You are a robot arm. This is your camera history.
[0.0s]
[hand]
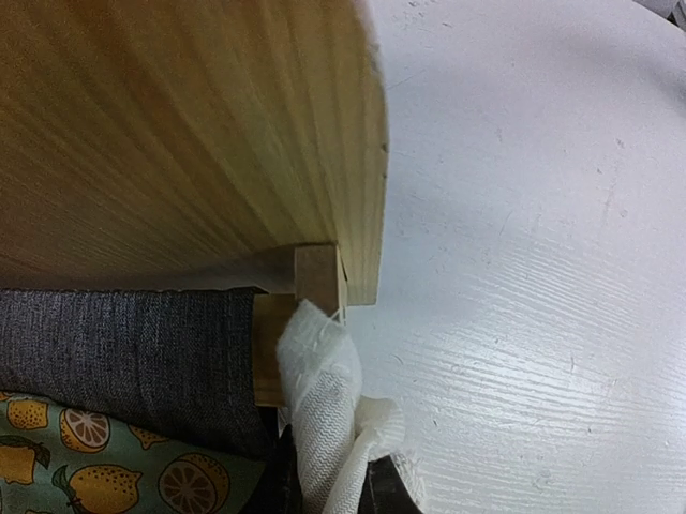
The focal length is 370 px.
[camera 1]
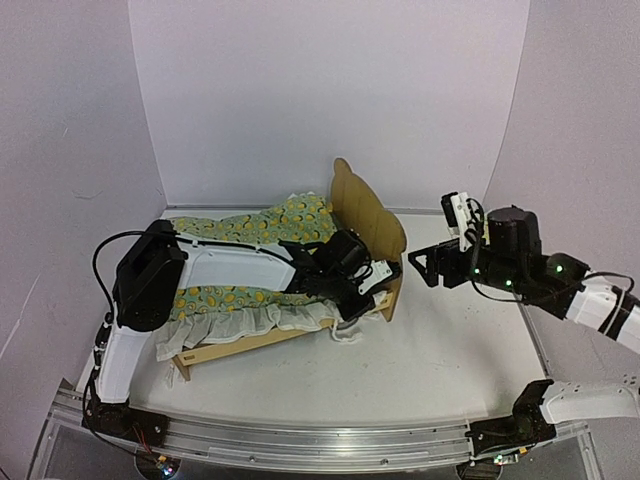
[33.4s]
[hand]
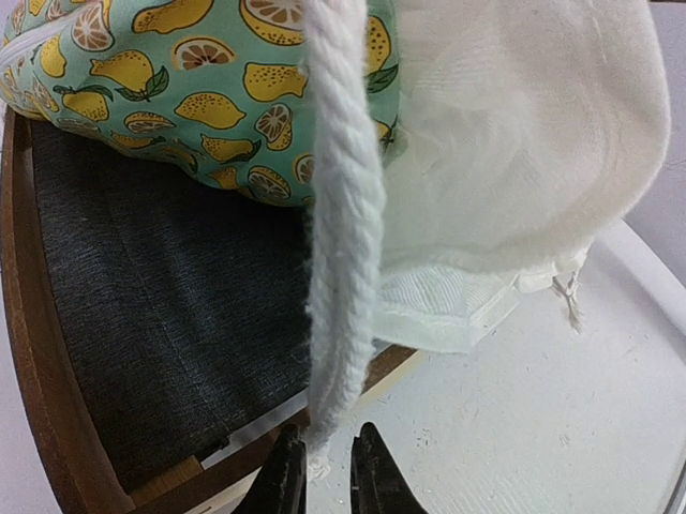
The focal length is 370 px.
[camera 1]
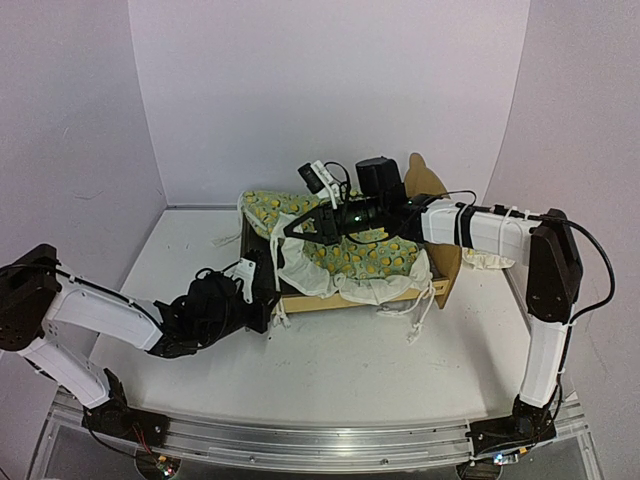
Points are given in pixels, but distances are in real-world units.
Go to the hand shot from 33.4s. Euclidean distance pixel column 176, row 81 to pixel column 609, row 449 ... 14.8 in
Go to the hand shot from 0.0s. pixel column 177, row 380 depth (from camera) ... 3.7 in
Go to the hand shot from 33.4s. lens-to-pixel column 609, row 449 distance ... 8.6 in
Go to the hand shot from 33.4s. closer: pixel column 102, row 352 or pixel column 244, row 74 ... Pixel column 244, row 74
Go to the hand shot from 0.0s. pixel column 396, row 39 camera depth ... 8.7 in
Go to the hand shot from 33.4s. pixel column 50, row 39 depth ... 3.0 in
